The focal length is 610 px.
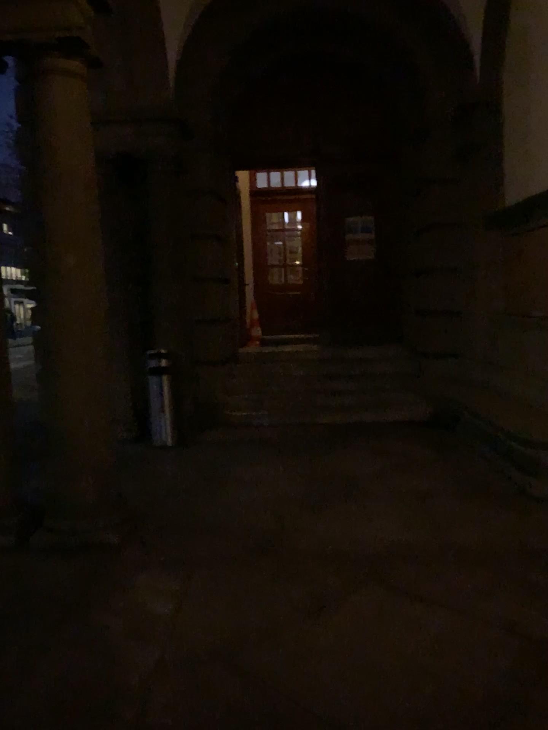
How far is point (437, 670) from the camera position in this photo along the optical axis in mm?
2406

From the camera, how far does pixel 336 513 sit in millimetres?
4168

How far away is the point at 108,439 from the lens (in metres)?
4.03

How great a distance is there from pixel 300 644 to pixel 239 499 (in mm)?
1968

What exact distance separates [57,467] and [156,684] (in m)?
1.86

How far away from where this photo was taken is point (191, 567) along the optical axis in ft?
11.2

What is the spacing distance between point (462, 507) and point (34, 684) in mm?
2836

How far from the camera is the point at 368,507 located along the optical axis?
13.9 feet

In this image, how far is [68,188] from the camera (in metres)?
3.69

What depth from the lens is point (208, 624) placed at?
111 inches

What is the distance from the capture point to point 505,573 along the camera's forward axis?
3197 millimetres

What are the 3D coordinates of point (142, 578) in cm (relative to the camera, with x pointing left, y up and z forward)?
(70, -120, 330)

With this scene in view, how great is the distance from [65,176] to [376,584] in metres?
2.93

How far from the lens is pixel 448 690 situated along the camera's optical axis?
228cm

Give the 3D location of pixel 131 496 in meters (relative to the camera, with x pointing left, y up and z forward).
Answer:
(1.09, -1.07, 4.69)

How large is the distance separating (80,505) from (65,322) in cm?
117

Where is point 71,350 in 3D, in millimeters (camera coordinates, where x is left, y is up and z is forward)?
(1240, 38, 3756)
